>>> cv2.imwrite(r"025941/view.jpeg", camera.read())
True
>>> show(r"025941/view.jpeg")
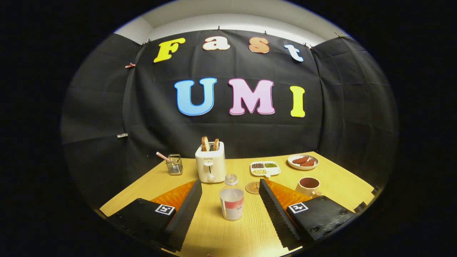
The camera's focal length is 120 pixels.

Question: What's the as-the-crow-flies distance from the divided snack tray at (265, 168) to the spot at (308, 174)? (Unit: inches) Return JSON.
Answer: {"value_in": 9.8}

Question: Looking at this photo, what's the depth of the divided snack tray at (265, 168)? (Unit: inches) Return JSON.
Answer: {"value_in": 23.0}

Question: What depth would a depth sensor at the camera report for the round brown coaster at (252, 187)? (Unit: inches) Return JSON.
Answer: {"value_in": 16.6}

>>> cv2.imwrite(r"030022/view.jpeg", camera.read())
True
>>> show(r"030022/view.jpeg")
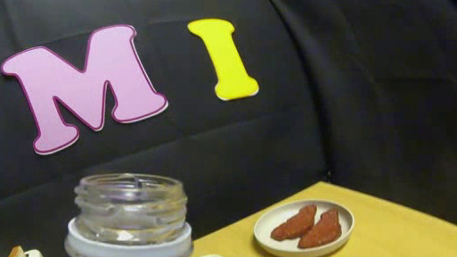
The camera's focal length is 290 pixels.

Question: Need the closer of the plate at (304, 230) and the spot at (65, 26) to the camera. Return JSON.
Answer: {"value": "plate at (304, 230)"}

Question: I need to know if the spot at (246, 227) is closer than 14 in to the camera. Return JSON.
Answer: {"value": false}

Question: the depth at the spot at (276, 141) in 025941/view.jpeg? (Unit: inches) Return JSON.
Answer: {"value_in": 35.3}

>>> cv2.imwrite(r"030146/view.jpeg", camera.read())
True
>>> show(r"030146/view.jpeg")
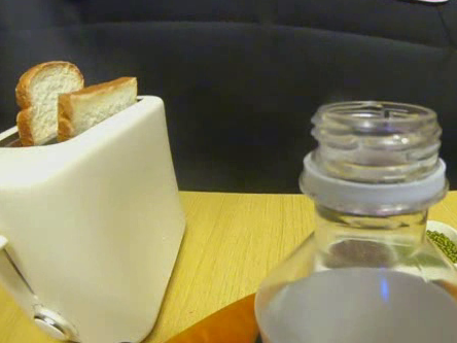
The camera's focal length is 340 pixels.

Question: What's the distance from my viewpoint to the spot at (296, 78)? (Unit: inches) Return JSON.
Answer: {"value_in": 19.3}

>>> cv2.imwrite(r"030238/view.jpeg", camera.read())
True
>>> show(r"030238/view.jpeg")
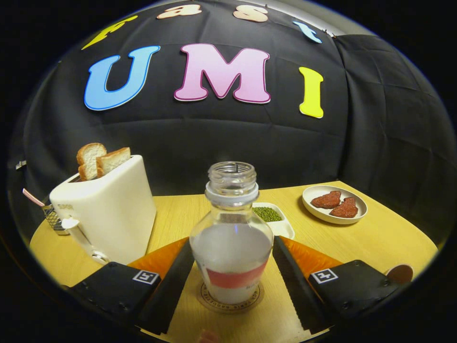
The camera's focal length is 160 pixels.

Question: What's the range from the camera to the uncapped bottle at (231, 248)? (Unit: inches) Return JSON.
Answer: {"value_in": 3.7}

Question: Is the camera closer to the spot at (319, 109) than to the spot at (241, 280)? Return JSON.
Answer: {"value": false}

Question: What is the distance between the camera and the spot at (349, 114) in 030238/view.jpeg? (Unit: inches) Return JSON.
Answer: {"value_in": 27.7}

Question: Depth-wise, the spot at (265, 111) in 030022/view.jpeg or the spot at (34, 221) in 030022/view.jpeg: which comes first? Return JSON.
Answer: {"value": "spot at (34, 221) in 030022/view.jpeg"}

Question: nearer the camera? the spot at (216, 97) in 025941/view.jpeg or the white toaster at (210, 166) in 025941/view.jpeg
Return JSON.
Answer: {"value": "white toaster at (210, 166) in 025941/view.jpeg"}

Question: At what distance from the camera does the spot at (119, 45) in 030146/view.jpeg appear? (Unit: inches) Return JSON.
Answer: {"value_in": 19.2}

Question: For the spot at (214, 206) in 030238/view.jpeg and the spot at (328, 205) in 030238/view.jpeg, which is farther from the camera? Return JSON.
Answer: {"value": "spot at (328, 205) in 030238/view.jpeg"}

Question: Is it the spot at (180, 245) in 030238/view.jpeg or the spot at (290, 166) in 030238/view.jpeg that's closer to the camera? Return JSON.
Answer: {"value": "spot at (180, 245) in 030238/view.jpeg"}

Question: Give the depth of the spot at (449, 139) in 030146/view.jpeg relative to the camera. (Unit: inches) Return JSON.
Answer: {"value_in": 20.1}

